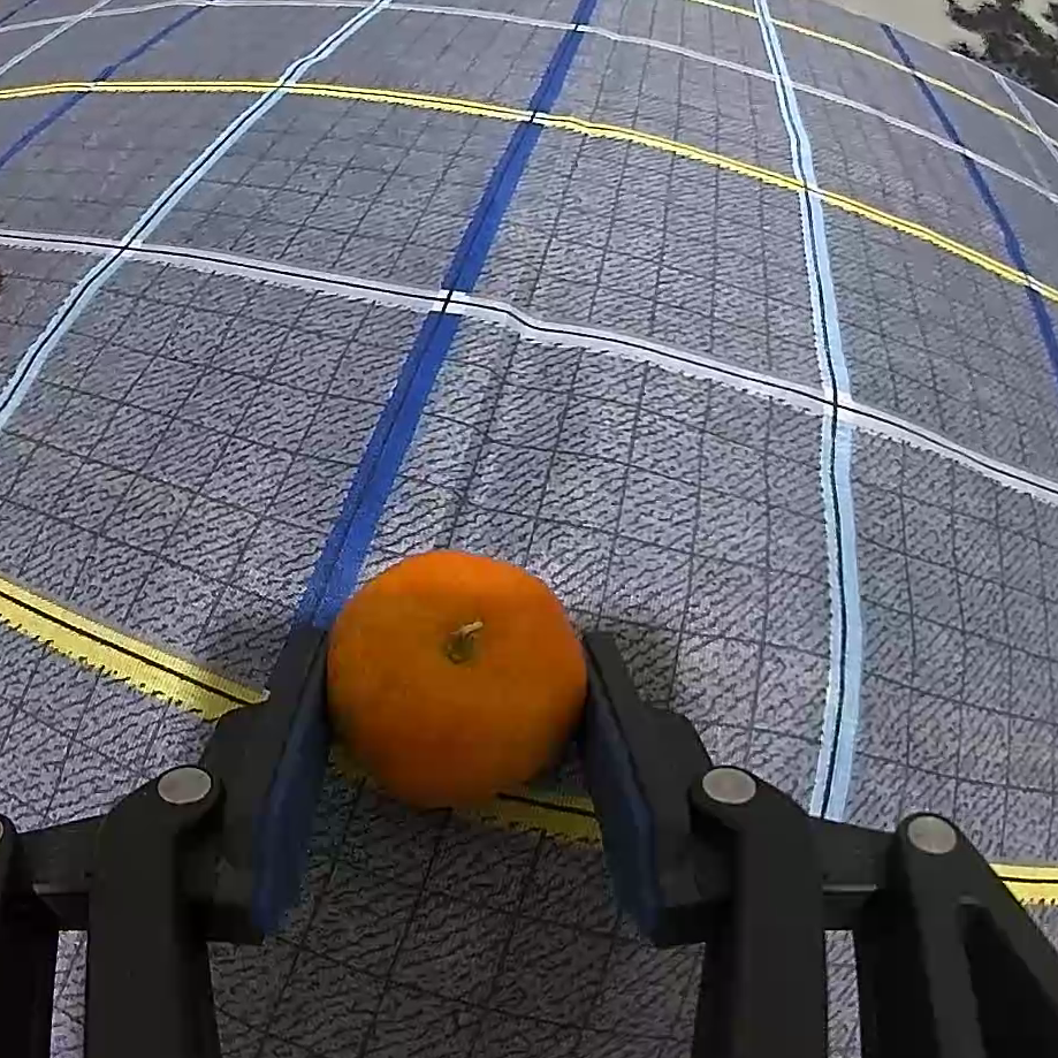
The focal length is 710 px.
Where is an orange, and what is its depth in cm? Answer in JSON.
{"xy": [456, 677], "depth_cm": 9.6}
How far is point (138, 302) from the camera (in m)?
0.18
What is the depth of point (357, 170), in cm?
21.4
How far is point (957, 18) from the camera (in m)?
0.48
